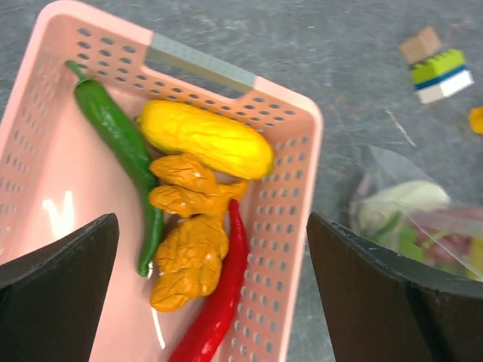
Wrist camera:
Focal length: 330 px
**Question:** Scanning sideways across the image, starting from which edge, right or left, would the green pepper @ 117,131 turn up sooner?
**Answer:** Left

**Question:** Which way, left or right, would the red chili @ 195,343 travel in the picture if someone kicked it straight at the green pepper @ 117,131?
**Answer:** Left

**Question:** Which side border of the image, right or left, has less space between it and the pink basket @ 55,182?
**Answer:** Left

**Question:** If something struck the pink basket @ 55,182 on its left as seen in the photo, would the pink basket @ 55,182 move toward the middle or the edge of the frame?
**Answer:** The middle

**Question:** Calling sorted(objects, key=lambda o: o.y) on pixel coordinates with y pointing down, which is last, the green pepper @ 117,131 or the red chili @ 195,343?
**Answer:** The red chili

